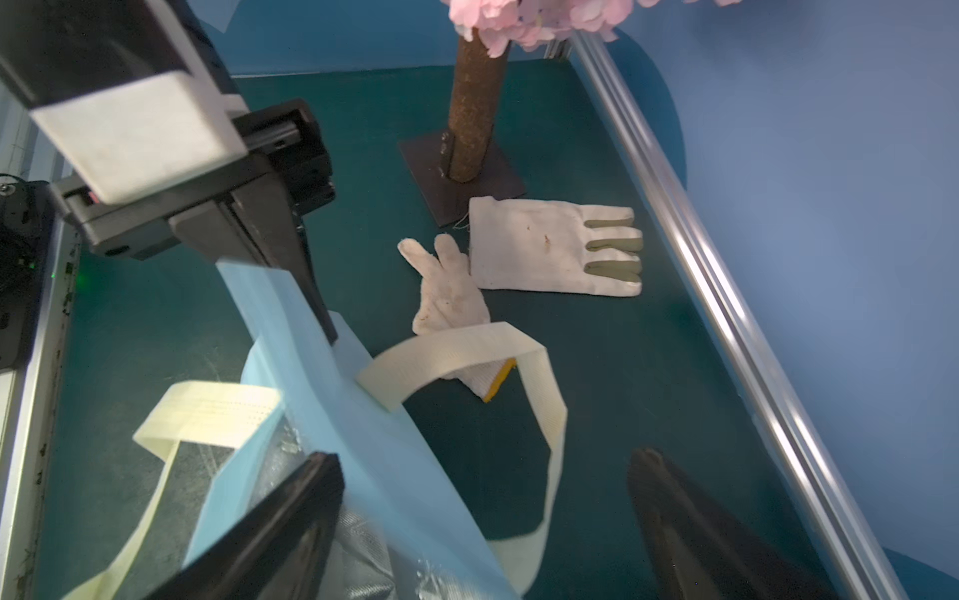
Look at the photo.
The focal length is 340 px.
Query: whats the distance gripper tips -> the glove @ 541,244
Answer in cm.
Result: 38.7 cm
